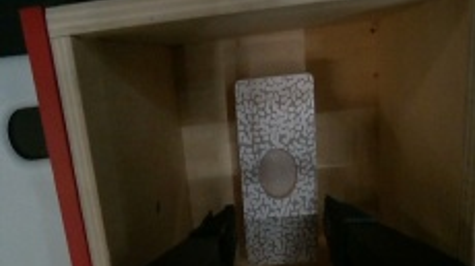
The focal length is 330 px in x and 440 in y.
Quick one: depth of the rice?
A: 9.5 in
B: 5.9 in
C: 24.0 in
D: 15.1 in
B
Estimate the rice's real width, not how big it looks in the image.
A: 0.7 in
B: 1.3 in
B
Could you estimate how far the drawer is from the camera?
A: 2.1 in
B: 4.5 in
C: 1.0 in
B
